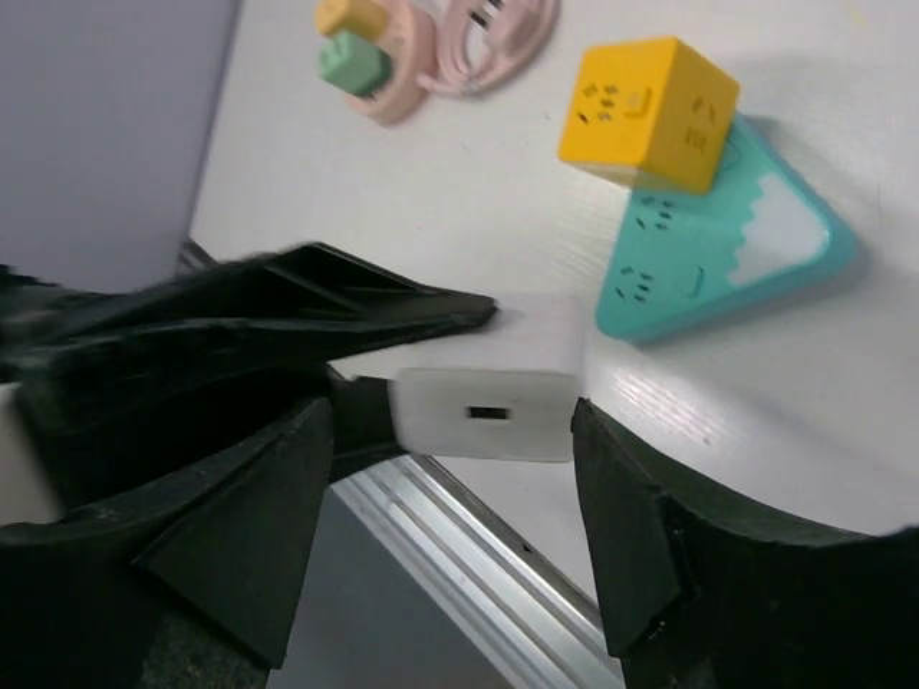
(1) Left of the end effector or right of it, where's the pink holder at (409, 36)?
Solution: Going by the photo, left.
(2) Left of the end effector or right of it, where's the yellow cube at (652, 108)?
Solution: Going by the photo, right.
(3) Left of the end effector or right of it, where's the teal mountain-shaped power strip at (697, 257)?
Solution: Going by the photo, right.
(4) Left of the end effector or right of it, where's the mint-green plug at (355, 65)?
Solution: Going by the photo, left.
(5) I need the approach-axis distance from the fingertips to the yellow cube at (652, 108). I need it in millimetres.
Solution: Around 164 mm forward.
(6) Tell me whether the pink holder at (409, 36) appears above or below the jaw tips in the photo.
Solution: In the photo, the pink holder at (409, 36) is above the jaw tips.
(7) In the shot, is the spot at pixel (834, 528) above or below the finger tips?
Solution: In the shot, the spot at pixel (834, 528) is below the finger tips.
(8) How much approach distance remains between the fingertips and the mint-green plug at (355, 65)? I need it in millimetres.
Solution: 369 mm or so.
